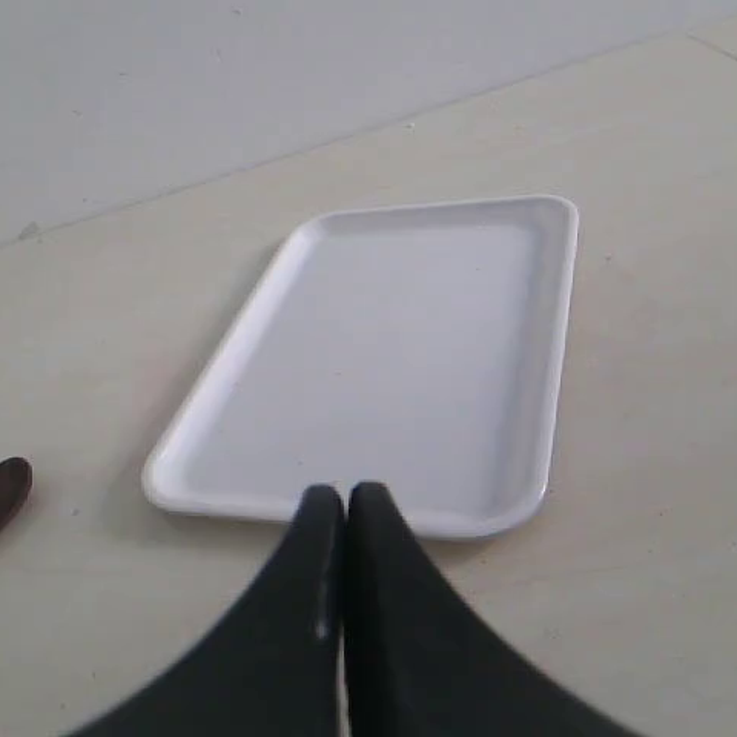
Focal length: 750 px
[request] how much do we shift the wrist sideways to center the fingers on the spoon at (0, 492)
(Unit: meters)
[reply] left: 0.176 m
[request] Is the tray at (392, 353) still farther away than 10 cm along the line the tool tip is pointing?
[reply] yes
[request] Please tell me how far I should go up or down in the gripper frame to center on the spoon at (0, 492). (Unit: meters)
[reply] down: 0.140 m
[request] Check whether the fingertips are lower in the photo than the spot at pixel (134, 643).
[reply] no
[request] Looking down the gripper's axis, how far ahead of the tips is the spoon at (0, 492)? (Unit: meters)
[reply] 0.240 m
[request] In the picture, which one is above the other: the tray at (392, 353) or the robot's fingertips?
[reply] the tray at (392, 353)
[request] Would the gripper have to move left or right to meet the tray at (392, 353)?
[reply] right
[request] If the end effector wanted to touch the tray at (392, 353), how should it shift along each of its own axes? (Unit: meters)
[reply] right: 0.027 m, then down: 0.082 m, then forward: 0.282 m
